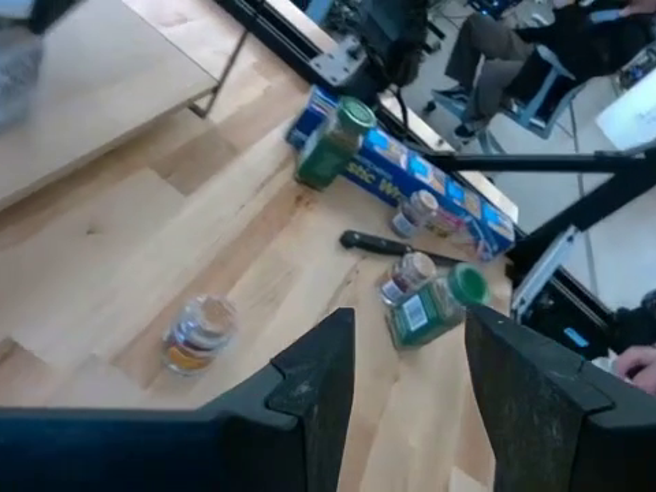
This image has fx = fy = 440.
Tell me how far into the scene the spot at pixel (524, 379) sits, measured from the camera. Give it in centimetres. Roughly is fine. 7 cm
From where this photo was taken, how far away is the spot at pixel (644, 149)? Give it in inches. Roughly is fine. 21 in
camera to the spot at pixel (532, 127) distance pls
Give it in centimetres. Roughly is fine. 249 cm
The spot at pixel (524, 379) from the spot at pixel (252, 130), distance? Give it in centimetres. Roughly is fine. 50 cm
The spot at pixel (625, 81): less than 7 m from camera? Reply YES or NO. YES
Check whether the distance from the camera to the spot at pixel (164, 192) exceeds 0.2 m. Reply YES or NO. YES
